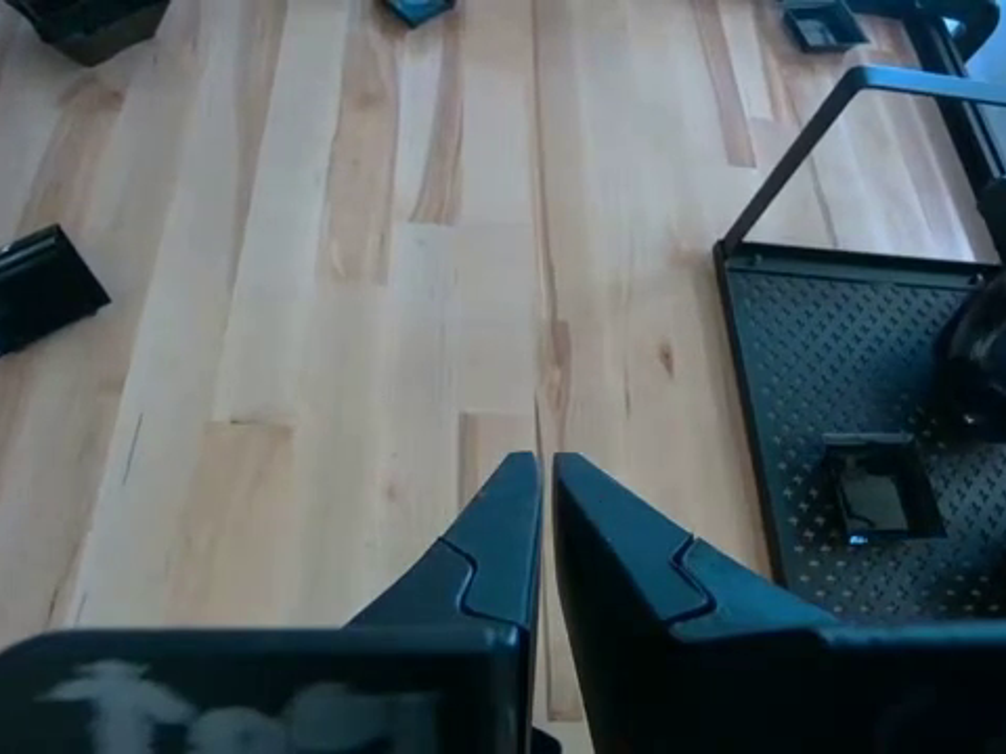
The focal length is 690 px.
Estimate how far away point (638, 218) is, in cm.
46.4
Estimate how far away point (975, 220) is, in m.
0.518
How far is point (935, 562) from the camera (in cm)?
38.4
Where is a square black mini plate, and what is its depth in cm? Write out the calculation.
Position in the image: (26, 290)
Edges: (4, 247), (46, 334)
Size in the image = √((46 − 4)² + (334 − 247)²) = 97 px
Actual size ≈ 5.2 cm
Depth = focal length × actual size ÷ size in the image = 690 × 5.2 ÷ 97 = 37.0 cm
